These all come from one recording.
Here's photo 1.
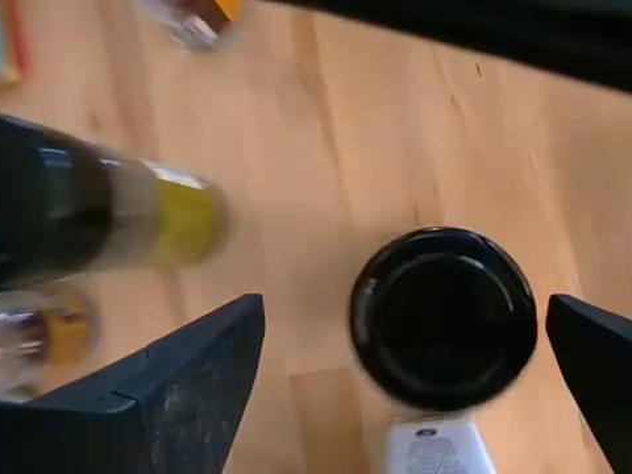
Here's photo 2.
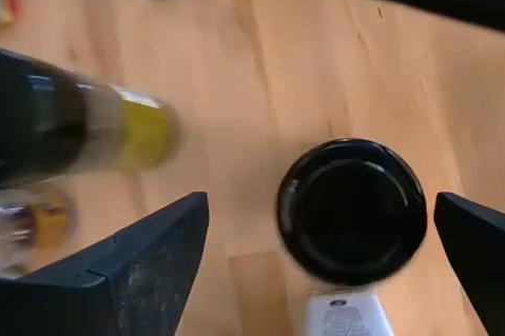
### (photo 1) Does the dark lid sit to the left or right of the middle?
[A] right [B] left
[A]

